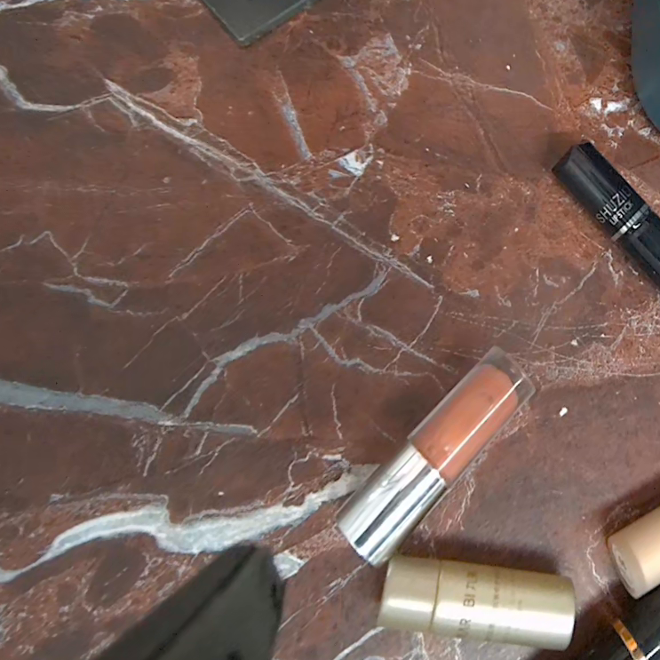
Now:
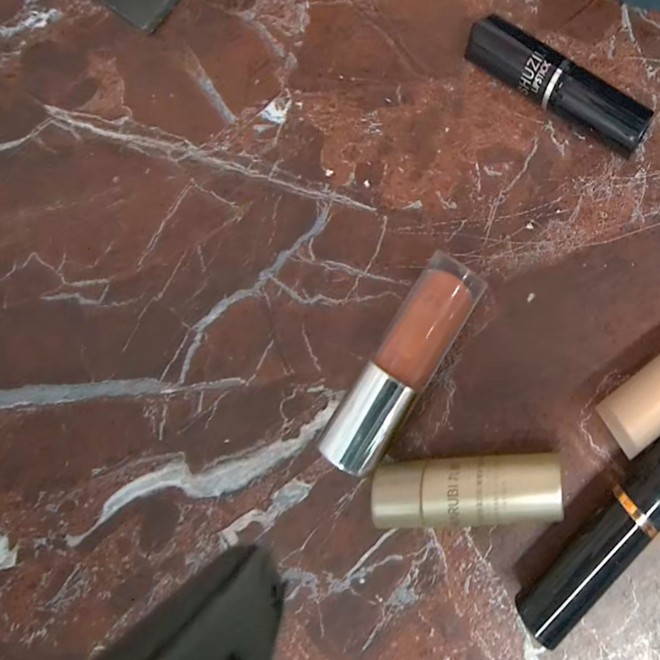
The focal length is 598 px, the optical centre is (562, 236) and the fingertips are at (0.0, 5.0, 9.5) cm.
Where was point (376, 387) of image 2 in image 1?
[412, 472]
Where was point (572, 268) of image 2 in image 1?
[606, 393]
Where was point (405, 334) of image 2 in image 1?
[451, 424]
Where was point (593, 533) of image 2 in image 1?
out of view
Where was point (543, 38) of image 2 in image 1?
[622, 174]
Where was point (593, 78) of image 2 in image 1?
out of view
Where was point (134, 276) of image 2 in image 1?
[160, 288]
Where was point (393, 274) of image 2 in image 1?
[436, 355]
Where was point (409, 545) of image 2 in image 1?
[394, 648]
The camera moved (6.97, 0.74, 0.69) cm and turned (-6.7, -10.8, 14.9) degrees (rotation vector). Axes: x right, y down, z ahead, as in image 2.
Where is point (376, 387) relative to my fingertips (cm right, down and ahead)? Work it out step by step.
Same point in image 1: (412, 472)
Lens distortion: small
Without the rotation = (412, 472) rotated by (6.7, 10.8, -14.9) degrees = (583, 406)
Parallax in x = 583 - 376 = 207 px
Pixels from centre = 583 - 562 = 21 px
Depth = (focal length · move right - pixels from centre · move ahead) / parallax = (598 · 6.97 - 21 · 0.69) / 207 = (4168.06 - 14.49) / 207 = 4153.57 / 207 = 20.1 cm
Right of the camera ≈ -6.3 cm
Down from the camera ≈ 4.8 cm
From the fingertips = (right, down, depth) - fingertips = (-6.3, 4.8, 20.1) - (0.0, 5.0, 9.5) = (-6.3, -0.2, 10.6) cm
Is that point where the fingertips would close? no
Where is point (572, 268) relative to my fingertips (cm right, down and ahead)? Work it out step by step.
Same point in image 1: (606, 393)
Lens distortion: small
Without the rotation = (606, 393) rotated by (6.7, 10.8, -14.9) degrees = (750, 294)
Parallax in x = 750 - 572 = 178 px
Pixels from centre = 750 - 562 = 188 px
Depth = (focal length · move right - pixels from centre · move ahead) / parallax = (598 · 6.97 - 188 · 0.69) / 178 = (4168.06 - 129.72) / 178 = 4038.34 / 178 = 22.7 cm
Right of the camera = (x - centre x) · depth / focal length = (572 - 562) · 22.7 / 598 = 0.4 cm
Down from the camera = (y - centre y) · depth / focal length = (268 - 236) · 22.7 / 598 = 1.2 cm
From the fingertips = (right, down, depth) - fingertips = (0.4, 1.2, 22.7) - (0.0, 5.0, 9.5) = (0.4, -3.8, 13.2) cm
Is that point where the fingertips would close? no
